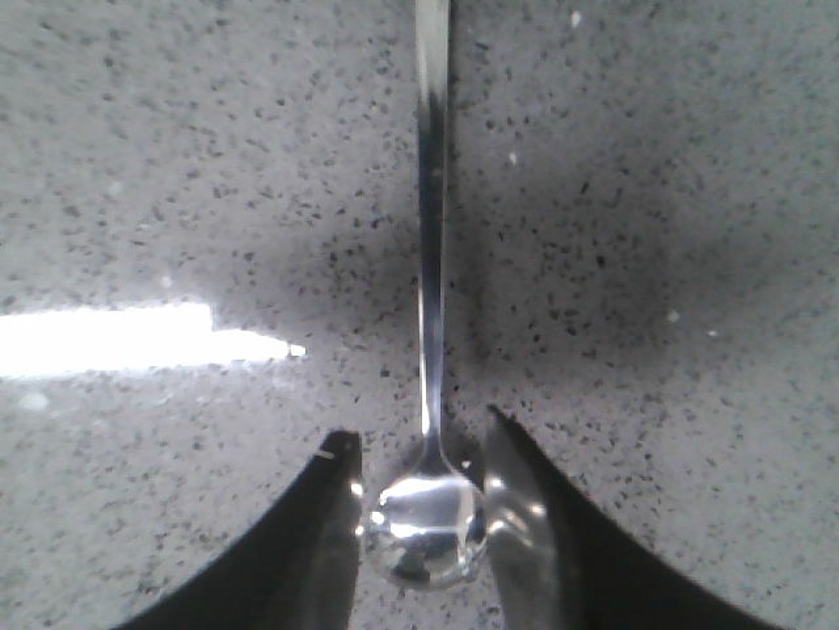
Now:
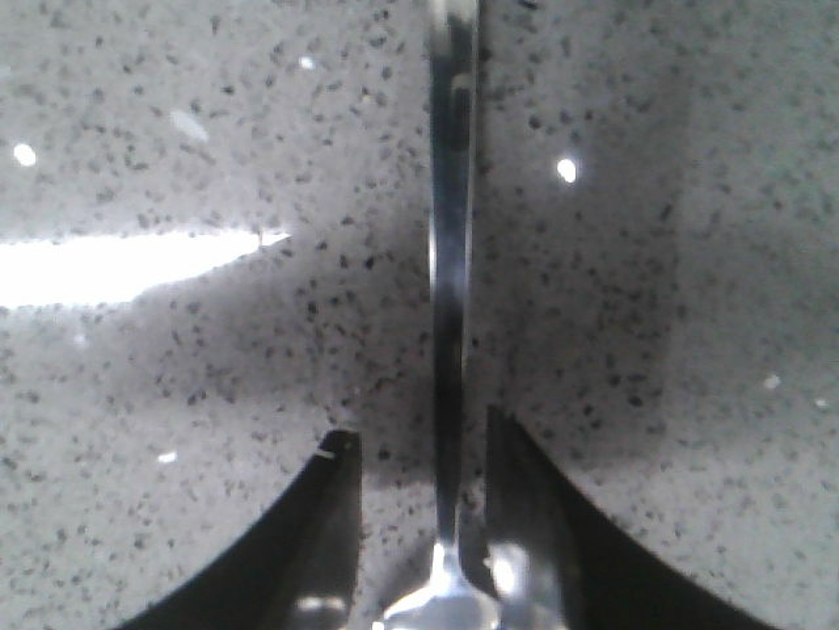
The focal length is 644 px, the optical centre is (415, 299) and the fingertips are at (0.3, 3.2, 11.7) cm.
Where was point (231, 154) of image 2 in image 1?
[280, 145]
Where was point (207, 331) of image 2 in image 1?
[258, 274]
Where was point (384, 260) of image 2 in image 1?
[385, 222]
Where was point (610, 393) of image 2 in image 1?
[552, 324]
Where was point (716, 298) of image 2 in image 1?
[625, 251]
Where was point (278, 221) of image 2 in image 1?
[311, 192]
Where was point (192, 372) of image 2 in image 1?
[245, 304]
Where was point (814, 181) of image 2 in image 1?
[688, 165]
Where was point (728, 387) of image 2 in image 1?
[640, 320]
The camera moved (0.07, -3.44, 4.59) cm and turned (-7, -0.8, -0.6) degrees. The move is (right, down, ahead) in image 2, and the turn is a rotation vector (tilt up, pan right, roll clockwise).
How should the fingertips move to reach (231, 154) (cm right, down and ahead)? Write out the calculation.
In image 1: (280, 145)
Lens distortion: small
Corrected for the turn = (280, 145) rotated by (7, 0.8, 0.6) degrees = (287, 58)
Parallax in y = 58 - 154 = -96 px
Pixels from centre = 58 - 299 = -241 px
Depth = (focal length × move down - pixels from centre × move ahead) / parallax = (644 × (-3.44) - (-241) × 4.59) / (-96) = (-2215.36 - (-1106.19)) / (-96) = -1109.17 / (-96) = 11.6 cm
Right of the camera = (x - centre x) × depth / focal length = (231 - 415) × 11.6 / 644 = -3.3 cm
Down from the camera = (y - centre y) × depth / focal length = (154 - 299) × 11.6 / 644 = -2.6 cm
From the fingertips = (right, down, depth) - fingertips = (-3.3, -2.6, 11.6) - (0.3, 3.2, 11.7) = (-3.6, -5.8, -0.1) cm
Between the fingers? no
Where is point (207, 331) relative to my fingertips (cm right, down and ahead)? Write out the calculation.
In image 1: (258, 274)
Lens distortion: small
Corrected for the turn = (258, 274) rotated by (7, 0.8, 0.6) degrees = (266, 193)
Parallax in y = 193 - 331 = -138 px
Pixels from centre = 193 - 299 = -106 px
Depth = (focal length × move down - pixels from centre × move ahead) / parallax = (644 × (-3.44) - (-106) × 4.59) / (-138) = (-2215.36 - (-486.54)) / (-138) = -1728.82 / (-138) = 12.5 cm
Right of the camera = (x - centre x) × depth / focal length = (207 - 415) × 12.5 / 644 = -4.0 cm
Down from the camera = (y - centre y) × depth / focal length = (331 - 299) × 12.5 / 644 = 0.6 cm
From the fingertips = (right, down, depth) - fingertips = (-4.0, 0.6, 12.5) - (0.3, 3.2, 11.7) = (-4.3, -2.6, 0.8) cm
Between the fingers? no
